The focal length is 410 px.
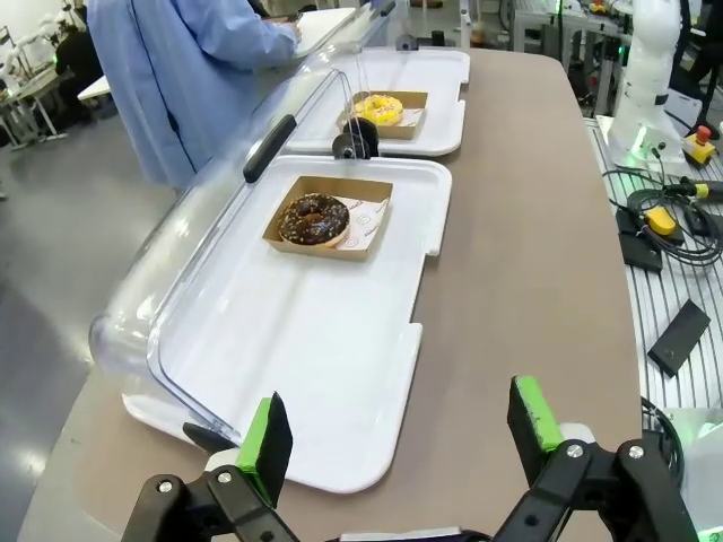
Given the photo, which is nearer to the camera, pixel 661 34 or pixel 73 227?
pixel 661 34

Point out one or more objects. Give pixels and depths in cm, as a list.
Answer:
- yellow-frosted donut (377,110): 67.6 cm
- chocolate donut (315,218): 51.6 cm

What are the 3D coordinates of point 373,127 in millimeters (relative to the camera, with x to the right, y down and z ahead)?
(19, -224, 587)

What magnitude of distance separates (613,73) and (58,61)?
14.370ft

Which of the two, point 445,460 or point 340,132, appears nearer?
point 445,460

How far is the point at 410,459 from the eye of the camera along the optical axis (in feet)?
1.138

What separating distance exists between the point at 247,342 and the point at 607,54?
8.261 ft

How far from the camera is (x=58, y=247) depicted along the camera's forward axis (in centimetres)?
196.7

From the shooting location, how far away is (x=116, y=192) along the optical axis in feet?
7.254

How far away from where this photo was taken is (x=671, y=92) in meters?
1.554

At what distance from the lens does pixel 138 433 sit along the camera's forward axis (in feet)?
1.277

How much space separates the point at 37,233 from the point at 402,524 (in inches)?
113.73

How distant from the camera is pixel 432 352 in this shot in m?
0.414

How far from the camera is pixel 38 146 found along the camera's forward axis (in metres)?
3.157

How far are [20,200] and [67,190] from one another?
669mm

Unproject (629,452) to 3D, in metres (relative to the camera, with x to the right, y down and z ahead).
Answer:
(0.070, 0.046, 0.083)

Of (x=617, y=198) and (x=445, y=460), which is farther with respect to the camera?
(x=617, y=198)

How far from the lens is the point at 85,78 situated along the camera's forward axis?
9.263 ft
